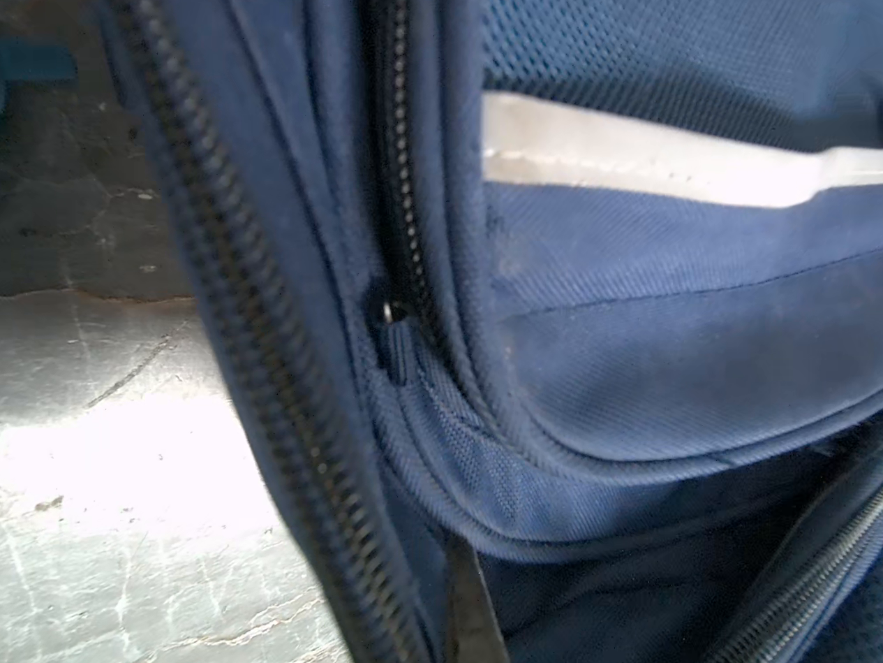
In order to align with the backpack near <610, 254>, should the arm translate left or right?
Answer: Right
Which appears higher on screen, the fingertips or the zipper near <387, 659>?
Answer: The fingertips
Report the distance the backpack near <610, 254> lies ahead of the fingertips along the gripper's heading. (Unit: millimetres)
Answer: ~13mm
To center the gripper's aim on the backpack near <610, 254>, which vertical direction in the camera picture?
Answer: Up
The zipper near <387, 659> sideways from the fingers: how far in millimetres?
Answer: Left: 7mm
